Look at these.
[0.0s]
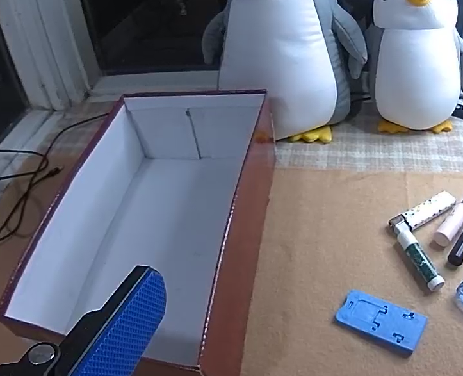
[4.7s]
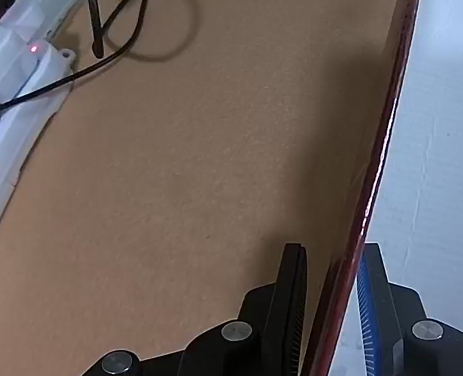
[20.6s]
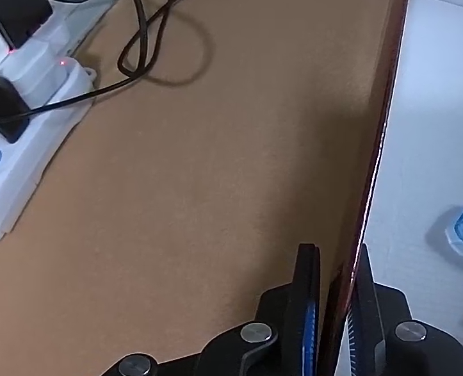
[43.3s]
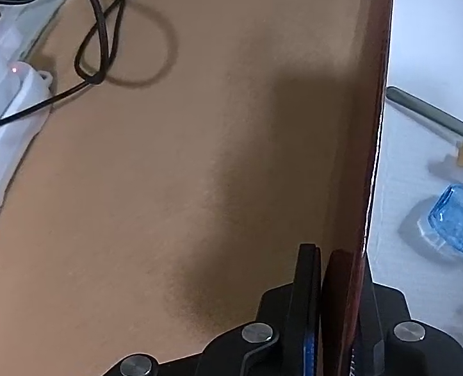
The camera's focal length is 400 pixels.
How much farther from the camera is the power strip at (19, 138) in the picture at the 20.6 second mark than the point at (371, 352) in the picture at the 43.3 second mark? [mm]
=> 149
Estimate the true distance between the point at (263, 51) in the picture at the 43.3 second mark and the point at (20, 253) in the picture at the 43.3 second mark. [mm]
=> 188
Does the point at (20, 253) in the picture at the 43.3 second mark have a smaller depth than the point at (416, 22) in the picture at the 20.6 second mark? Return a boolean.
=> True
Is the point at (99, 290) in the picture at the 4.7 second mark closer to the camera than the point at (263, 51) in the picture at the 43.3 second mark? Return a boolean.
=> True
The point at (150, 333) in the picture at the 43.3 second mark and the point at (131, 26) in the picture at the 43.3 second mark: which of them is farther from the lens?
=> point at (131, 26) in the picture at the 43.3 second mark
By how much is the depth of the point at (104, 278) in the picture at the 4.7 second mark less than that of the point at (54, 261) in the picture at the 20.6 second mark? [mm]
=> 33
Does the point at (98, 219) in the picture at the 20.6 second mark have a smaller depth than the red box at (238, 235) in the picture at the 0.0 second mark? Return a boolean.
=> True
